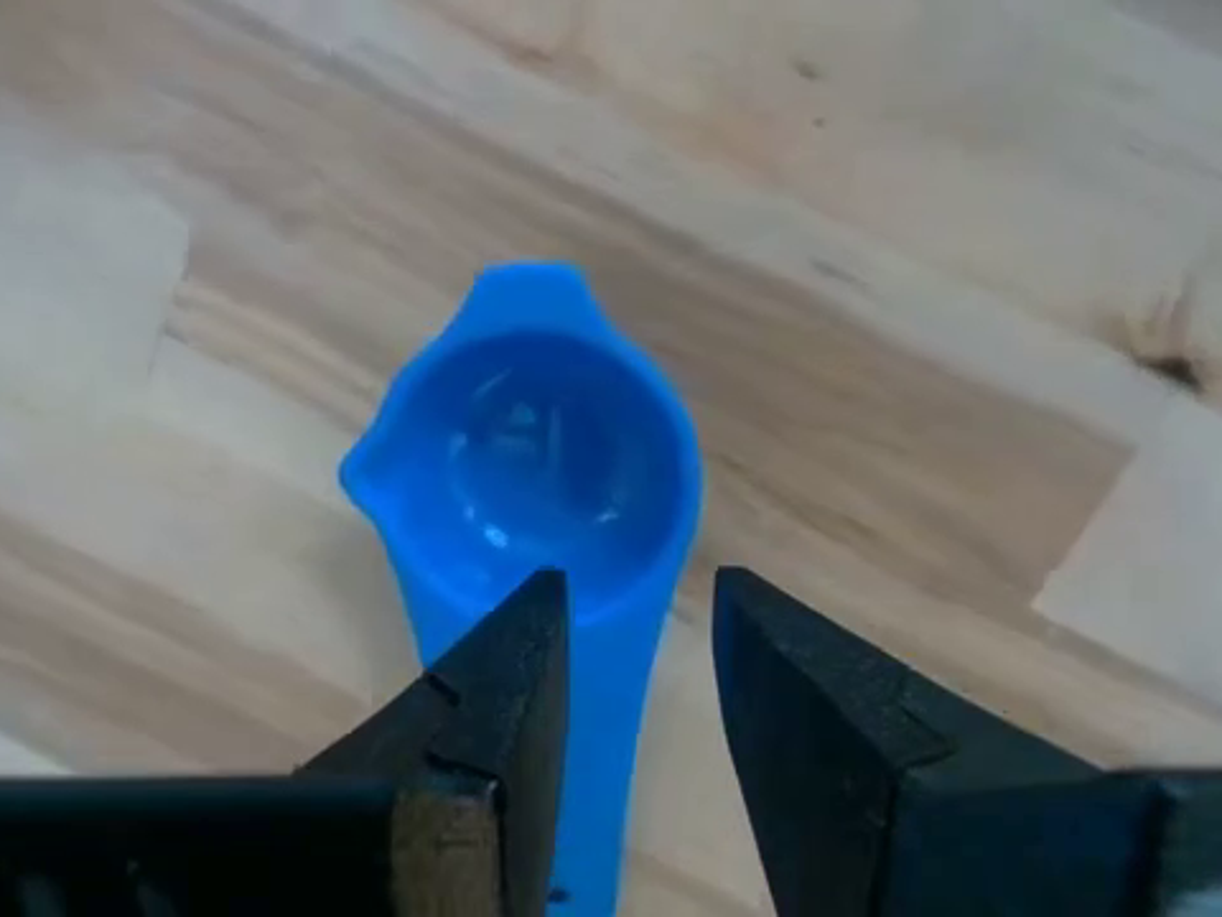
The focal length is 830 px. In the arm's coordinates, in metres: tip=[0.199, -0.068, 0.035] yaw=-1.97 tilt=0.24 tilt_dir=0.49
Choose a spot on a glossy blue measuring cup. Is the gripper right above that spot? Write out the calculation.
Glossy blue measuring cup: pixel (523, 462)
Spot straight below the gripper: (663, 541)
Offset right in the picture ≈ -0.024 m
Offset up in the picture ≈ 0.011 m
Picture right, in the arm's axes = (cos(yaw), sin(yaw)) = (cos(-1.97), sin(-1.97)) = (-0.389, -0.921)
Picture up, in the arm's axes = (-sin(yaw), cos(yaw)) = (0.921, -0.389)
Move = offset right · picture right + offset up · picture up = -0.024 · (-0.389, -0.921) + 0.011 · (0.921, -0.389) = (0.019, 0.018) m
Goal = tip + move = (0.199, -0.068) + (0.019, 0.018) = (0.218, -0.050) m
Distance to move = √(0.019² + 0.018²) = 0.026 m
Lined up (within 0.02 m)? 0.026 ≥ 0.02, so no
